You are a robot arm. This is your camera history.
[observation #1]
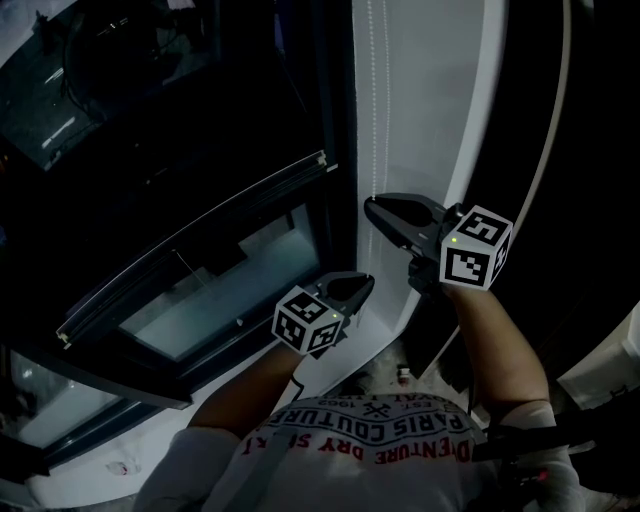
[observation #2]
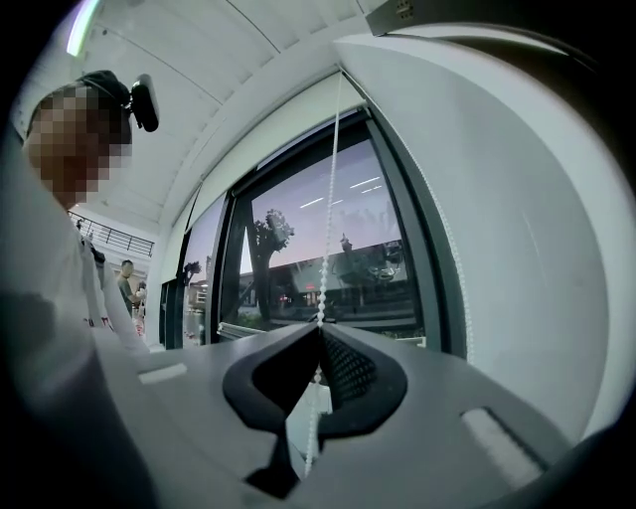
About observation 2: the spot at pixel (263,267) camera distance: 21.7 inches
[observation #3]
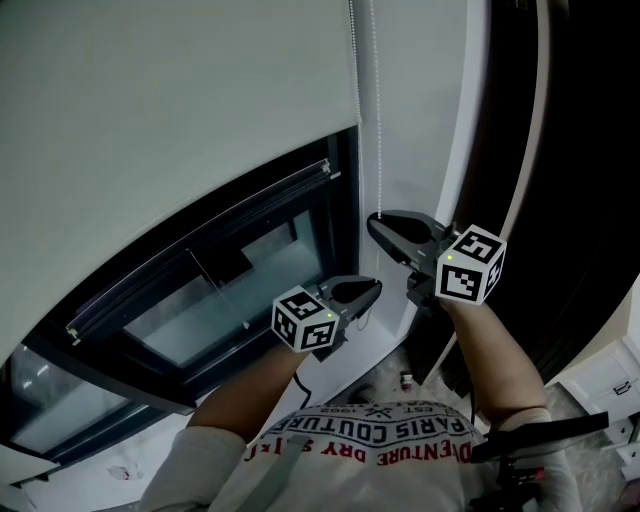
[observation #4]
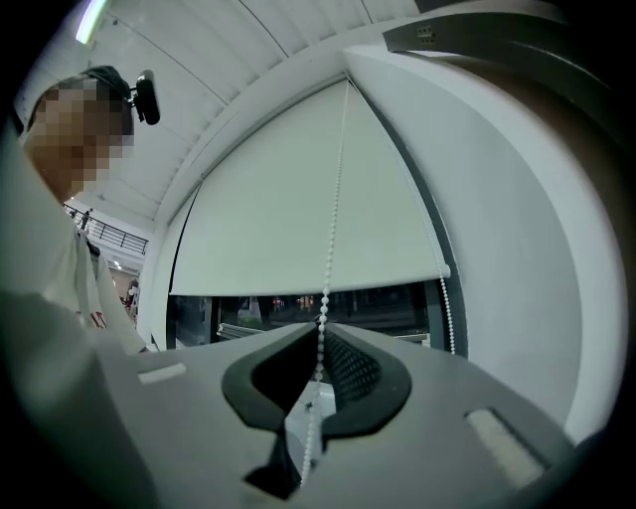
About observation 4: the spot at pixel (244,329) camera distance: 19.7 inches
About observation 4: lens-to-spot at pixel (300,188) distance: 17.6 inches
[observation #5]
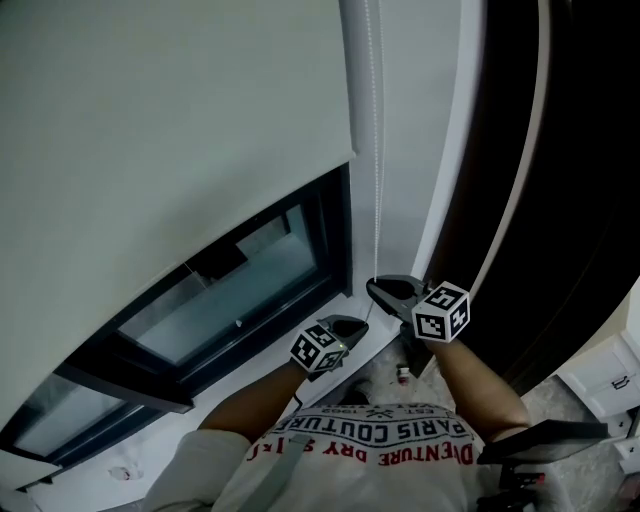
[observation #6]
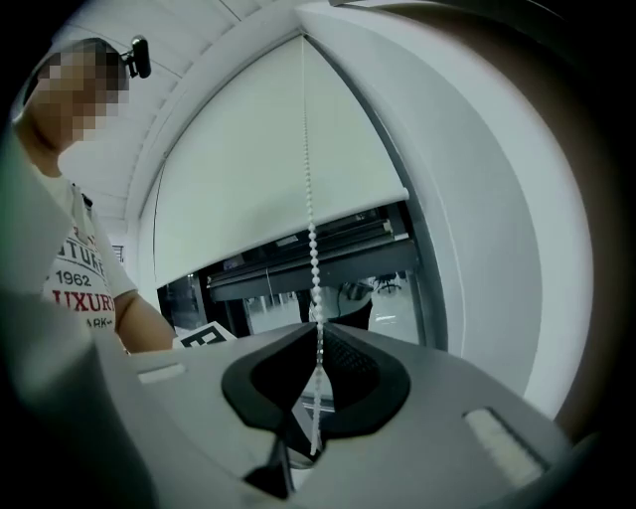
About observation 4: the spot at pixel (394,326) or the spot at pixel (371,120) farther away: the spot at pixel (371,120)
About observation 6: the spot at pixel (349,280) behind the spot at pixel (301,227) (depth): 2.2 inches
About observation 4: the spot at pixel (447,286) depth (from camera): 9.5 inches
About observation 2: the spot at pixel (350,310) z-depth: 14.1 inches
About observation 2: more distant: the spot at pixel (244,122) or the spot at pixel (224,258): the spot at pixel (244,122)
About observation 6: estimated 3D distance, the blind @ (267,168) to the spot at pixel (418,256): 17.8 inches
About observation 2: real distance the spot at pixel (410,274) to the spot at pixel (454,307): 4.6 inches
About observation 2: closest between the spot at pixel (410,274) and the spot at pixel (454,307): the spot at pixel (454,307)
